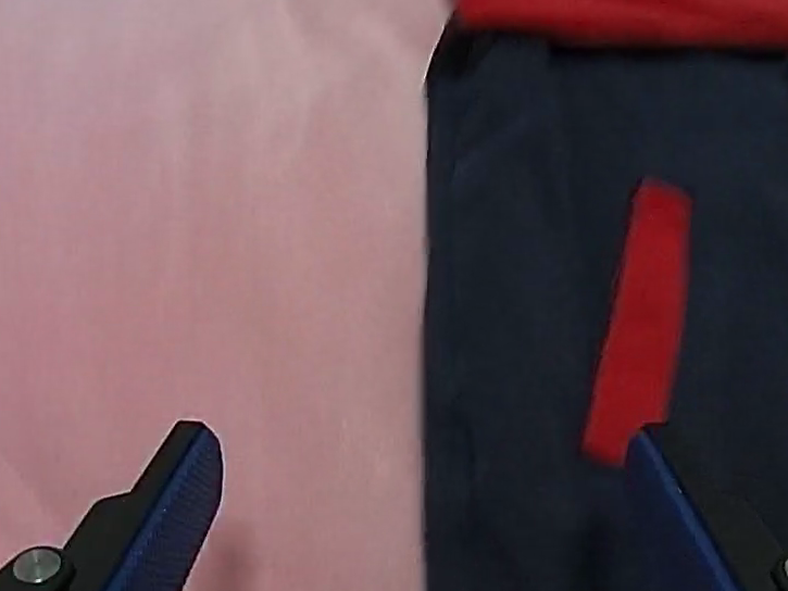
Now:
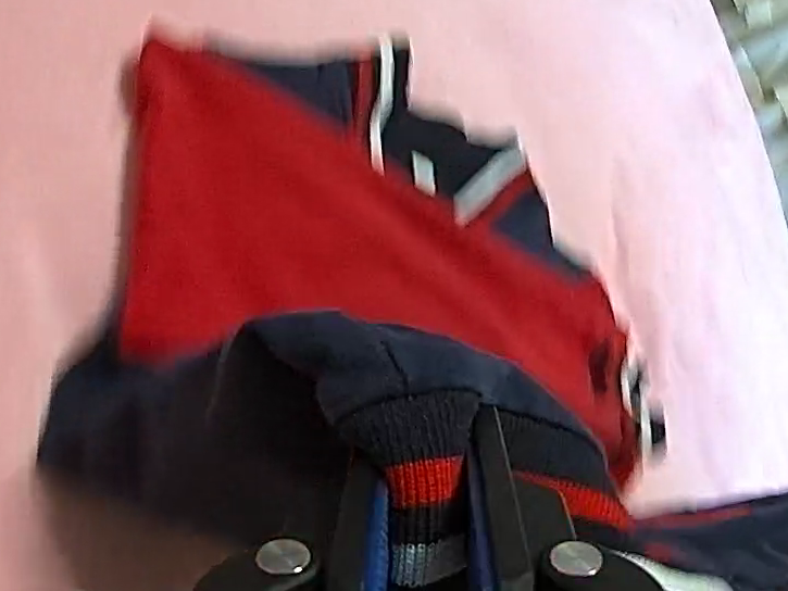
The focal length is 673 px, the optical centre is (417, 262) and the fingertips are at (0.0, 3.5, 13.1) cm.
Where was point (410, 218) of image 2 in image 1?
out of view
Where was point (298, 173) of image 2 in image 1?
out of view
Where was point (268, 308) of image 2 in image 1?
out of view
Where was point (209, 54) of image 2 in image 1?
out of view
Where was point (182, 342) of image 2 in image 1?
[525, 12]
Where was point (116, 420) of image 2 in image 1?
[483, 95]
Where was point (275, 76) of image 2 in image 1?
out of view
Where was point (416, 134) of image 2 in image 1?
out of view
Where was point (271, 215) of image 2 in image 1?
out of view
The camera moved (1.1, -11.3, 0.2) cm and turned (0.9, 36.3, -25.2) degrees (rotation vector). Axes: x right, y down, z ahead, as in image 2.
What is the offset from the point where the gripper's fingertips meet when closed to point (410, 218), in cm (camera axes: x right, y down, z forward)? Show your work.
In image 1: out of view, so can't triangulate
Depth by eye ≈ 29.3 cm
Right of the camera = (x - centre x) * depth / focal length = (410 - 417) * 29.3 / 673 = -0.3 cm
Down from the camera = (y - centre y) * depth / focal length = (218 - 262) * 29.3 / 673 = -1.9 cm
From the fingertips = (right, down, depth) - fingertips = (-0.3, -1.9, 29.3) - (0.0, 3.5, 13.1) = (-0.3, -5.4, 16.2) cm
Is that point where the fingertips would close? no
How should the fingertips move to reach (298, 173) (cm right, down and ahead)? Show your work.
In image 1: out of view, so can't triangulate
Depth by eye ≈ 25.8 cm
Right of the camera = (x - centre x) * depth / focal length = (298 - 417) * 25.8 / 673 = -4.6 cm
Down from the camera = (y - centre y) * depth / focal length = (173 - 262) * 25.8 / 673 = -3.4 cm
From the fingertips = (right, down, depth) - fingertips = (-4.6, -3.4, 25.8) - (0.0, 3.5, 13.1) = (-4.6, -6.9, 12.7) cm
Is that point where the fingertips would close? no
